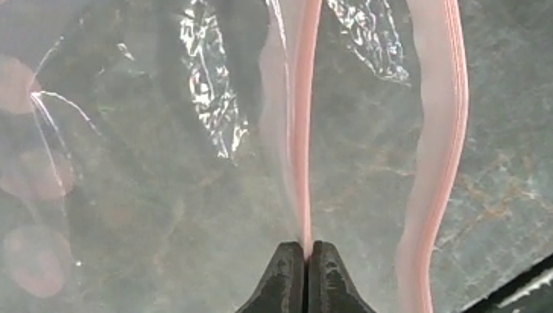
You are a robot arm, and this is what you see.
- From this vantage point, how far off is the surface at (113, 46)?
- Approximately 12.8 in
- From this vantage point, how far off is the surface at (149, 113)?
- Approximately 12.9 in
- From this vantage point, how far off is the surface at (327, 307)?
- Approximately 4.0 in
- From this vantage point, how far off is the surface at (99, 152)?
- Approximately 12.7 in
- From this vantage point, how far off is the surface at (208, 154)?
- Approximately 13.1 in
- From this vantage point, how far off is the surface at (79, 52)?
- Approximately 12.7 in
